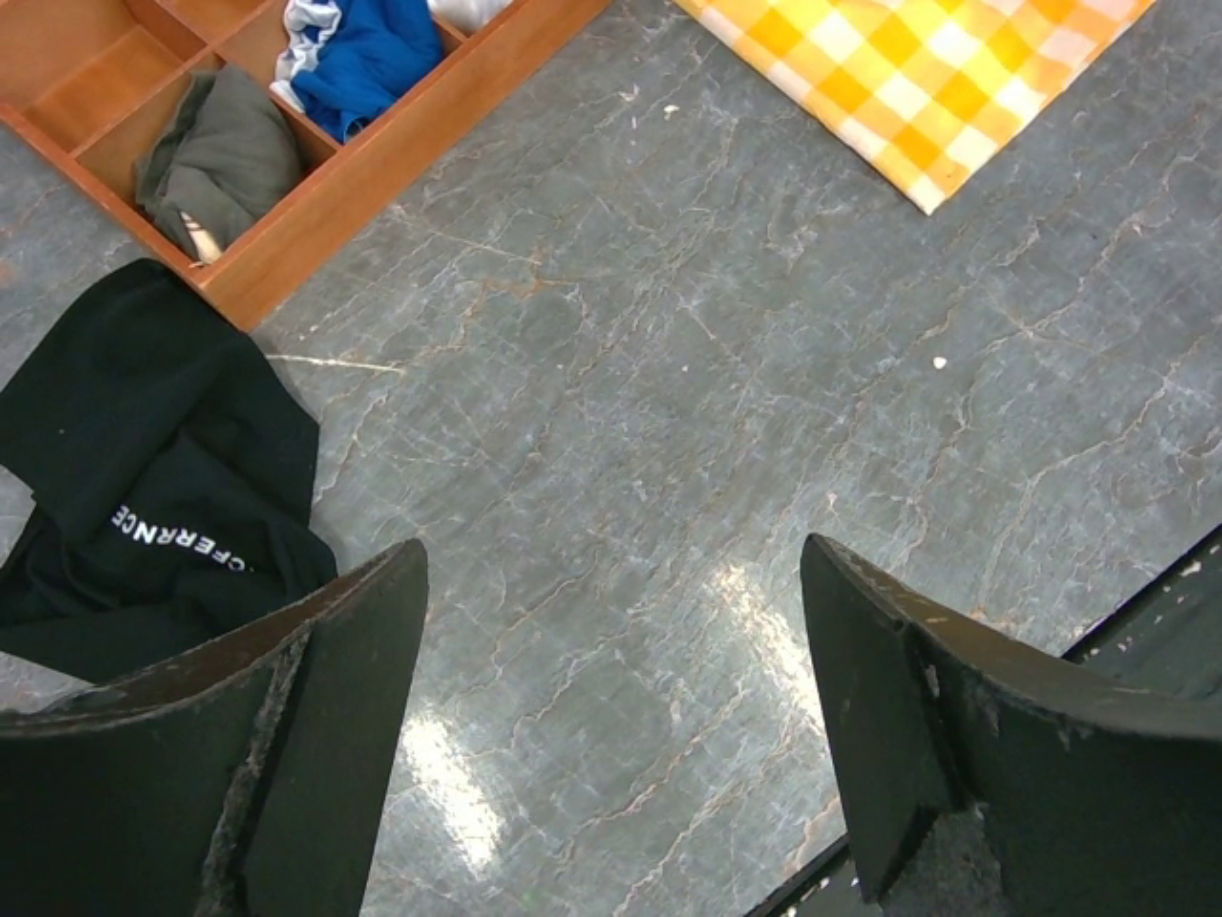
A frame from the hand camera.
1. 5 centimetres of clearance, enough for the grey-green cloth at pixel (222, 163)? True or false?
false
